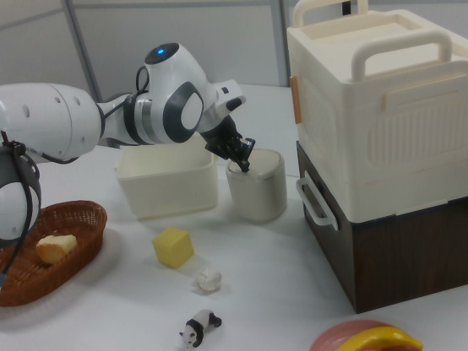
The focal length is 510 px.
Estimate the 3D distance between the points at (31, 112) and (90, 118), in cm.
8.9
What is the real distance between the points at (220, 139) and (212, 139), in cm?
1.6
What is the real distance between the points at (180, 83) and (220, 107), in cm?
11.5
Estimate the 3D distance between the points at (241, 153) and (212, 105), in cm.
17.9
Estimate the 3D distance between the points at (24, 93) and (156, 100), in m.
0.271
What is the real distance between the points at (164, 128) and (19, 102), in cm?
28.6
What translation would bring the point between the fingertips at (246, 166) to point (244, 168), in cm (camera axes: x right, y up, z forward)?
-0.3, -0.5, -1.5
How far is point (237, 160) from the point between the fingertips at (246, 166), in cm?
4.4
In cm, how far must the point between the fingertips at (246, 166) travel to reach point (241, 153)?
5.2
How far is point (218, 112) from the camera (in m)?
1.009
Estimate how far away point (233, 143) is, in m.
1.097
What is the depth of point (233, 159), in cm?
115.9
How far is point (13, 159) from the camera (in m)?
0.600
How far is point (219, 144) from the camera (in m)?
1.073
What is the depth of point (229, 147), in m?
1.099
